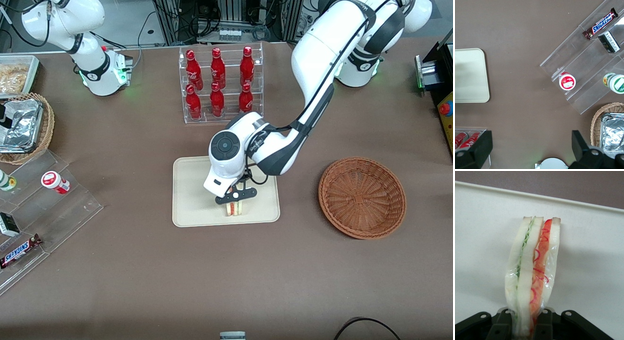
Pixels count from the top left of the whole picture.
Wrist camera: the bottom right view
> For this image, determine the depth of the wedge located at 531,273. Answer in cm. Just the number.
12.3
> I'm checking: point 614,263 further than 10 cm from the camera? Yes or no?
yes
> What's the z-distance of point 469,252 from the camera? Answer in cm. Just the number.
21.7
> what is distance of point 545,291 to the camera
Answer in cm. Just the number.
12.1
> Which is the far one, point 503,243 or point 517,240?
point 503,243
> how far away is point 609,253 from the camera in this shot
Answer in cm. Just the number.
20.8
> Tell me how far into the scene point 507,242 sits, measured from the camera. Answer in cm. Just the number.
21.1
